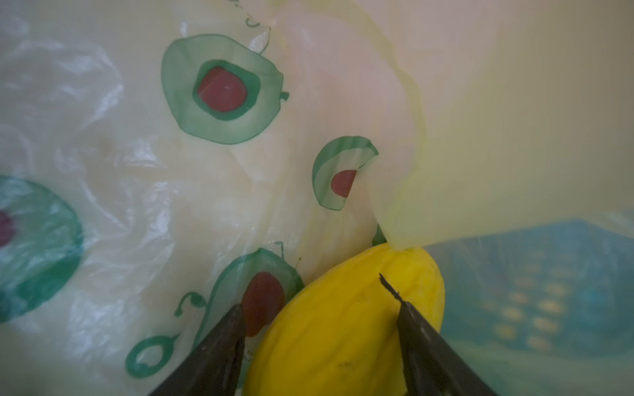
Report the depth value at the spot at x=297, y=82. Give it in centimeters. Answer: 11.6
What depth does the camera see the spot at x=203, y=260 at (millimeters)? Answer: 98
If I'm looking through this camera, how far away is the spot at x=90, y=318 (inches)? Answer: 3.1
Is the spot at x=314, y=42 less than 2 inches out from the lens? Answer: no
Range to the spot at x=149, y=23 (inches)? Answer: 3.3
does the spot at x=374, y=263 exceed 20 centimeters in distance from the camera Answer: no
